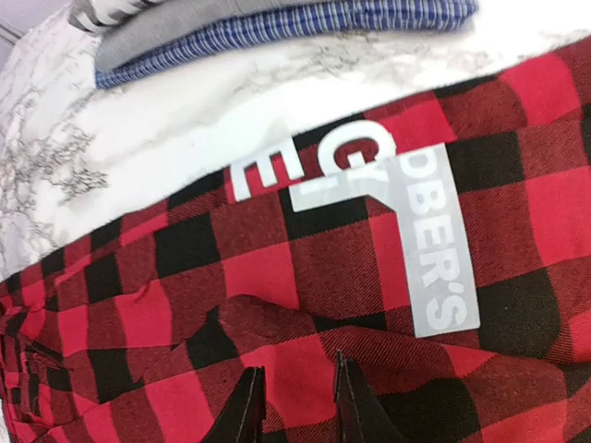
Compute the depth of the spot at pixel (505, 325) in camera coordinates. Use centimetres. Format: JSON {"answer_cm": 9.9}
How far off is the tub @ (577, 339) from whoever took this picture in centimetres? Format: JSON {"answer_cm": null}
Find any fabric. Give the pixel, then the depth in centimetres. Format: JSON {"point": [278, 278], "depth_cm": 13.9}
